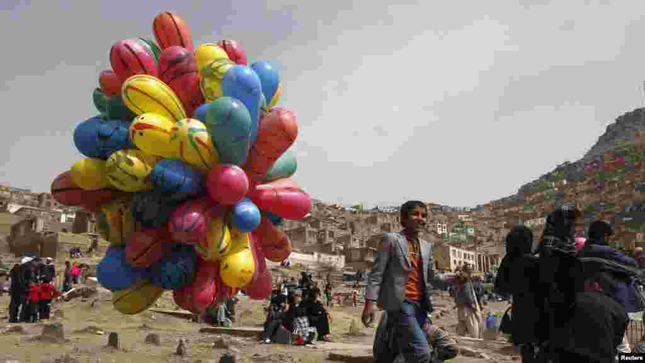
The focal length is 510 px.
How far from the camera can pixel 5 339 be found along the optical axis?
703 cm

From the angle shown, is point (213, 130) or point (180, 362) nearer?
point (213, 130)

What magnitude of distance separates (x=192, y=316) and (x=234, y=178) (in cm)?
957

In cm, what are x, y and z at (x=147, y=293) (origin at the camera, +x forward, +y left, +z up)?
(475, 161, -104)

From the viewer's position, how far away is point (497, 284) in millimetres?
3578

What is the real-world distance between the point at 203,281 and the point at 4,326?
6.80 metres

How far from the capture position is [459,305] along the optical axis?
10.5 meters

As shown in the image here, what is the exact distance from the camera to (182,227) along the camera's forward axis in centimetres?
420

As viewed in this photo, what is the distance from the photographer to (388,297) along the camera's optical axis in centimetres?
368

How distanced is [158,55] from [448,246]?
204 feet

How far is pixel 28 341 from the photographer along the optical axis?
6.92 m

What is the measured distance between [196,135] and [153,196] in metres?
0.69

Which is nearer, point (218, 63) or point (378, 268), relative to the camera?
point (378, 268)

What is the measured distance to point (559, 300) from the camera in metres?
3.12

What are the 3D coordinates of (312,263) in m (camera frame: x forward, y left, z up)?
(46.94, 0.95, -7.50)

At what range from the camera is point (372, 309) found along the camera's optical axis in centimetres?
369

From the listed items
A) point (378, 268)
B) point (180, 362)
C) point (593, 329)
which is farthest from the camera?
point (180, 362)

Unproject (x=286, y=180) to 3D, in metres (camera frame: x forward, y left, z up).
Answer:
(5.28, 0.37, 0.01)

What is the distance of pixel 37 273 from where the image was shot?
11.5 meters

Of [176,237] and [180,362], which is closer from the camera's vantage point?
[176,237]

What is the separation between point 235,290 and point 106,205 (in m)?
1.46

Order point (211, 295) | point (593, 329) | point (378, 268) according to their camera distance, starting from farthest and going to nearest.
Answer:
point (211, 295) → point (378, 268) → point (593, 329)

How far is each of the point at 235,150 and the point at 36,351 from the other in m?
3.99
